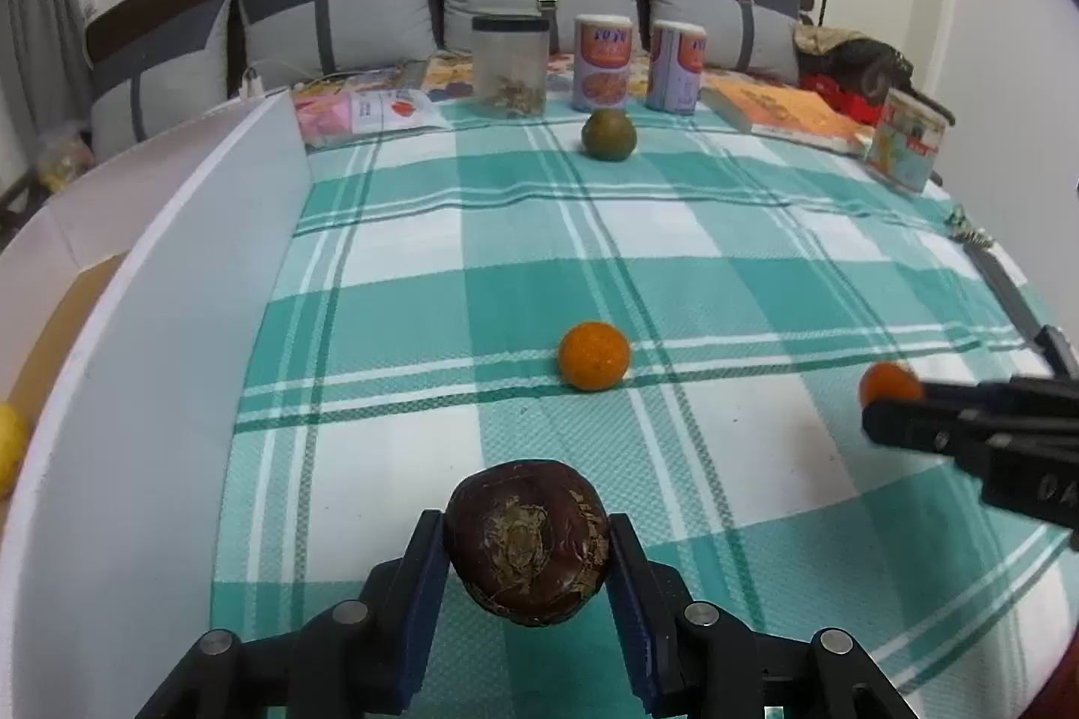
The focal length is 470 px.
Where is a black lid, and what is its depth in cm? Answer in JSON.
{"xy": [484, 22], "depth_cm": 35.8}
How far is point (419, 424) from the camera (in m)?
0.203
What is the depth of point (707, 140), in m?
0.411
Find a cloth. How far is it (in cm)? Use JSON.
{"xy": [755, 269], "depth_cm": 27.1}
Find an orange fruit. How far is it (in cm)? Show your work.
Location: (593, 354)
Opposite edges: (557, 356), (630, 356)
Span in pixels = 630 - 557 = 73 px
Actual span ≈ 3.2 cm
Depth = focal length × actual span / span in pixels = 470 × 3.2 / 73 = 20.6 cm
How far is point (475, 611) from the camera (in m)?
0.154
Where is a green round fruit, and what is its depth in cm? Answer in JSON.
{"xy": [609, 134], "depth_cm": 34.1}
